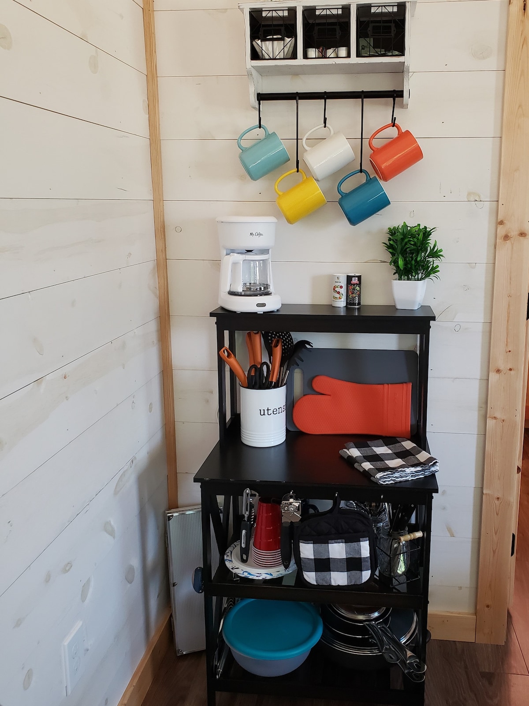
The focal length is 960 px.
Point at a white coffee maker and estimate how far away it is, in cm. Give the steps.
Position in the image: (247, 263)
Opposite edges: (245, 216), (249, 311)
Apparent size = sqrt((249 - 245)**2 + (311 - 216)**2) = 95 px
Real size ~ 24.8 cm
Distance = focal length * real size / apparent size = 960 * 24.8 / 95 = 250.6 cm
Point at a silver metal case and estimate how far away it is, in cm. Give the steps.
Position in the image: (183, 577)
Opposite edges: (183, 507), (188, 651)
Apparent size = sqrt((188 - 183)**2 + (651 - 507)**2) = 144 px
Real size ~ 41.5 cm
Distance = focal length * real size / apparent size = 960 * 41.5 / 144 = 276.7 cm
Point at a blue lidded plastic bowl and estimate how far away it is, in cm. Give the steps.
Position in the image: (271, 635)
Opposite edges: (224, 636), (321, 632)
Apparent size = sqrt((321 - 224)**2 + (636 - 632)**2) = 97 px
Real size ~ 25.9 cm
Distance = focal length * real size / apparent size = 960 * 25.9 / 97 = 256.3 cm
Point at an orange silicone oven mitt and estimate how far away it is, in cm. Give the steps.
Position in the image: (354, 409)
Opposite edges: (293, 407), (411, 409)
Apparent size = sqrt((411 - 293)**2 + (409 - 407)**2) = 118 px
Real size ~ 32.8 cm
Distance = focal length * real size / apparent size = 960 * 32.8 / 118 = 266.8 cm
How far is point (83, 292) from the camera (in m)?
2.21
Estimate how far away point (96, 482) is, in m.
2.30
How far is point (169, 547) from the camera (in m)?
2.75
